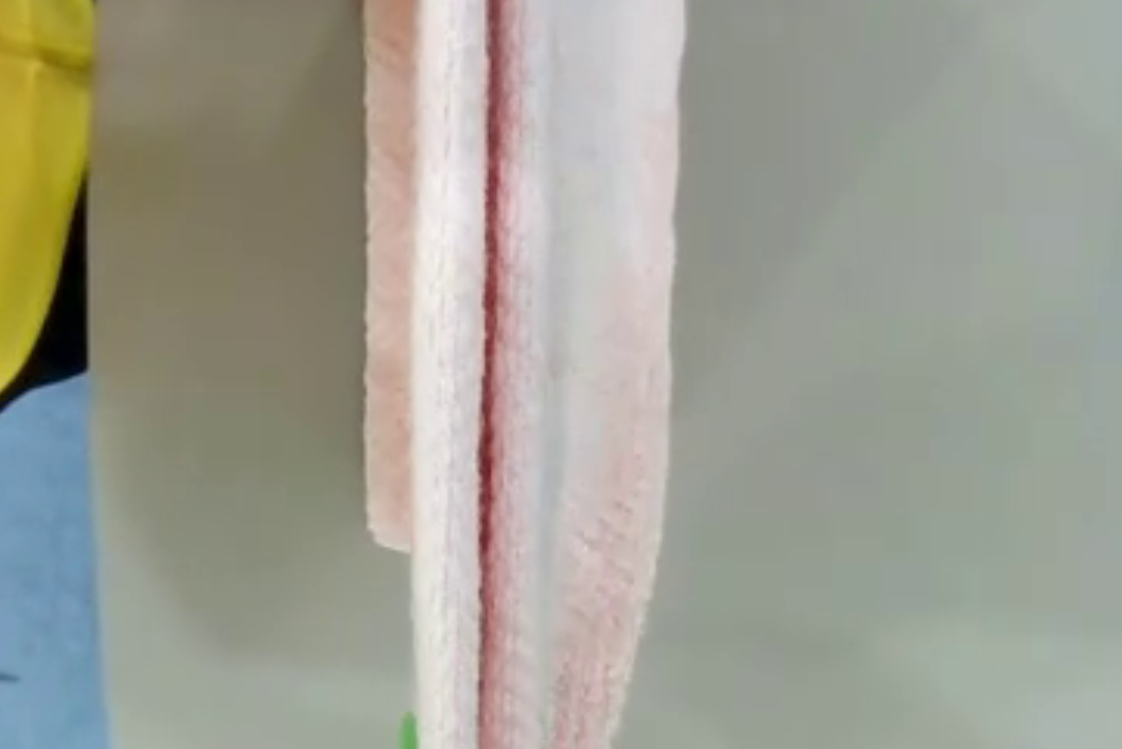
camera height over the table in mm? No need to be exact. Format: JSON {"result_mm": 503}
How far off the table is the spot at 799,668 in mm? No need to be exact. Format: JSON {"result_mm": 0}
